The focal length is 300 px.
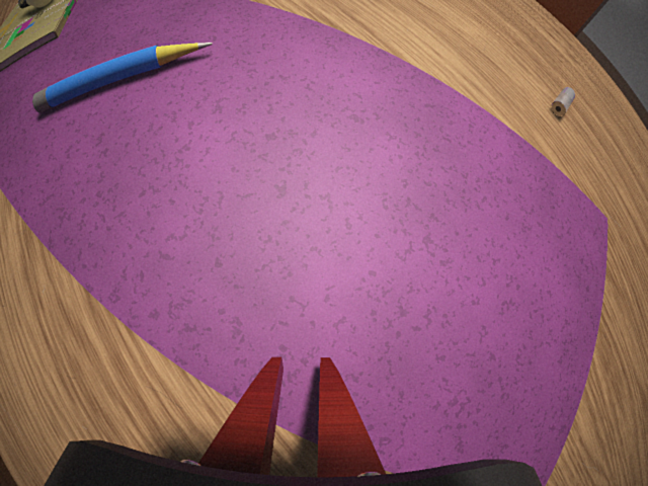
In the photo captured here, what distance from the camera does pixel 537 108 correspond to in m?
0.18

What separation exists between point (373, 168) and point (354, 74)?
6.6 centimetres

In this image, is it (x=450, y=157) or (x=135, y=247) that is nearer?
(x=135, y=247)

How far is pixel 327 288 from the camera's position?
4.68 inches

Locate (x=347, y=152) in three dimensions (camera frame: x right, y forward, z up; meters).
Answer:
(0.011, 0.138, 0.043)

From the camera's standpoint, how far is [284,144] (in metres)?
0.14

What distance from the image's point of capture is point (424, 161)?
0.14 metres

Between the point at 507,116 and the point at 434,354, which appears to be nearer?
the point at 434,354

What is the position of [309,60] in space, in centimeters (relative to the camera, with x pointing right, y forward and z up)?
(-0.9, 15.5, 10.7)

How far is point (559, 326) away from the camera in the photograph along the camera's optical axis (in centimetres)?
13.0

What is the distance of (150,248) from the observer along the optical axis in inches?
4.42

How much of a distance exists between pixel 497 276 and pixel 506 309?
0.02m

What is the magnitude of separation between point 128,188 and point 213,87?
7.0cm

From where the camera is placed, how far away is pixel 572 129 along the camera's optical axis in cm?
18.8

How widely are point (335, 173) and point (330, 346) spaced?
7.5cm

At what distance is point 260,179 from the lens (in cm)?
12.8

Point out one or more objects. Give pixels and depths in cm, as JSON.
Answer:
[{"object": "battery", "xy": [563, 101], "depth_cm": 17.5}, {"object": "marker", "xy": [110, 73], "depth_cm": 12.4}]
